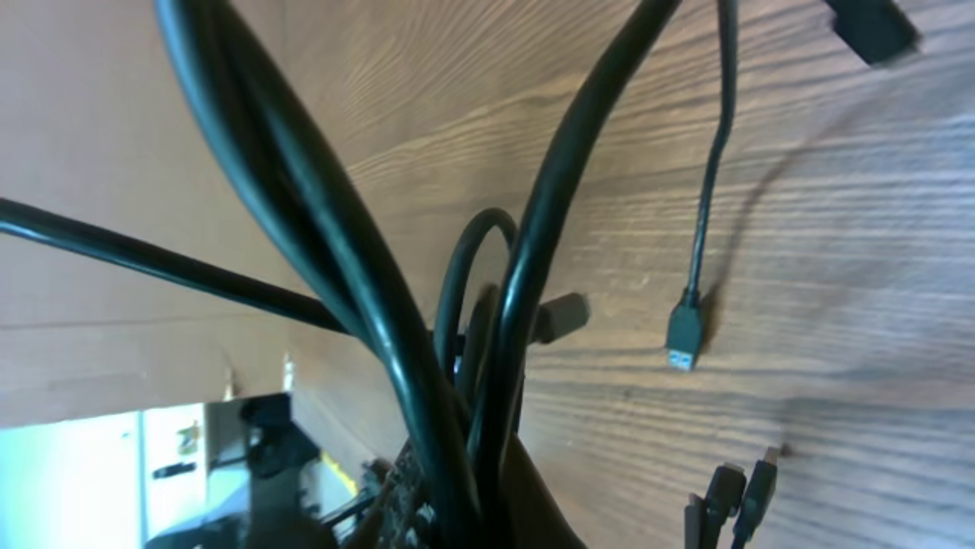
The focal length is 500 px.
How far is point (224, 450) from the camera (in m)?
3.418
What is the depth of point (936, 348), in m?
0.177
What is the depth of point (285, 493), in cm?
355.0
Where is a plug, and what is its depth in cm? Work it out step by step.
Pixel: (686, 328)
Edge pixels: (680, 368), (690, 297)
Apparent span = √((690 − 680)² + (368 − 297)²) = 72 px
True span ≈ 3.8 cm
Distance = focal length × true span / apparent span = 500 × 3.8 / 72 = 26.4 cm
